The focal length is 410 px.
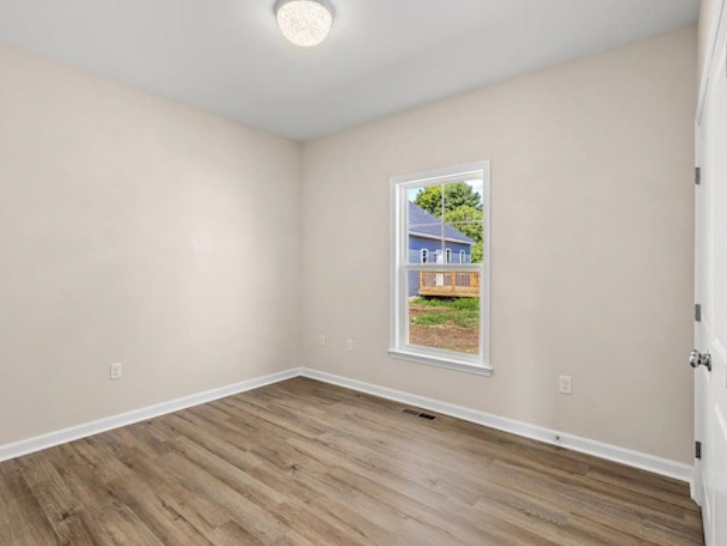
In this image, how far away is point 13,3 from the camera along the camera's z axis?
7.07 ft

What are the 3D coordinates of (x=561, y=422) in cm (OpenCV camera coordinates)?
(136, 103, 286)

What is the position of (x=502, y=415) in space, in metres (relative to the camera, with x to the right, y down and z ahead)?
(1.05, 1.08, 3.12)

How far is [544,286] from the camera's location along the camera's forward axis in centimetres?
295

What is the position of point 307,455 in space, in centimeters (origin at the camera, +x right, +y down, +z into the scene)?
(-38, 120, 266)

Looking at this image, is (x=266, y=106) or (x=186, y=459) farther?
(x=266, y=106)

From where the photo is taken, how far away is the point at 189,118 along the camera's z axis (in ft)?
11.7

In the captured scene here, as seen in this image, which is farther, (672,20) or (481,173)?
(481,173)

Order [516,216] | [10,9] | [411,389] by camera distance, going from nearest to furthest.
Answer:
[10,9] < [516,216] < [411,389]

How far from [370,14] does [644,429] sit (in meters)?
2.95

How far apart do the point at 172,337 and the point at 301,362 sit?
156 centimetres

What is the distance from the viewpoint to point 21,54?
8.51 feet

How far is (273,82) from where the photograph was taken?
10.2ft

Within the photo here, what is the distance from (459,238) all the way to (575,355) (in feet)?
4.18

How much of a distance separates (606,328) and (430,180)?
178 centimetres

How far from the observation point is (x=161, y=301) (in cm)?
337

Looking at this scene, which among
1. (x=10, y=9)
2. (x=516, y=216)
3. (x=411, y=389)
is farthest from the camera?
(x=411, y=389)

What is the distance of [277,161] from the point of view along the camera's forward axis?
4365mm

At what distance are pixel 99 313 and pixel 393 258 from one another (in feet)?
8.07

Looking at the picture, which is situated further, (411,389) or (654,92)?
(411,389)

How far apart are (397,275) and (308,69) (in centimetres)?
189

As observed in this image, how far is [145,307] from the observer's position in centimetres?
327

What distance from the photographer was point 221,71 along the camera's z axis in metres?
2.94
